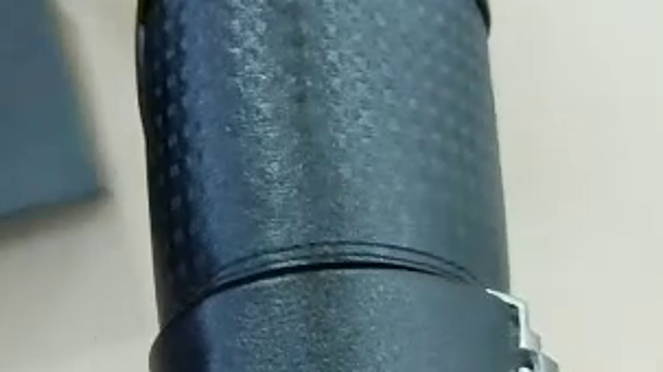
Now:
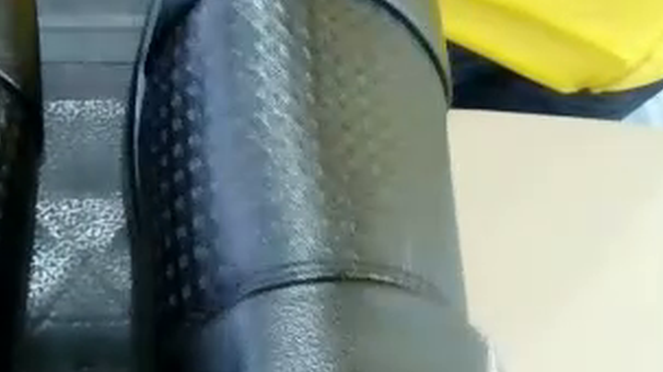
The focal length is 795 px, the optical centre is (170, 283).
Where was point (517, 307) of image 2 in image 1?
out of view
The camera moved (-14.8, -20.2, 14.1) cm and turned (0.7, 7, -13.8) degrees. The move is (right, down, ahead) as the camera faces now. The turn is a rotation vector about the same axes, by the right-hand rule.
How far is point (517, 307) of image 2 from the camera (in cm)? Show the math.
In image 1: out of view, so can't triangulate
Depth ≈ 35.2 cm
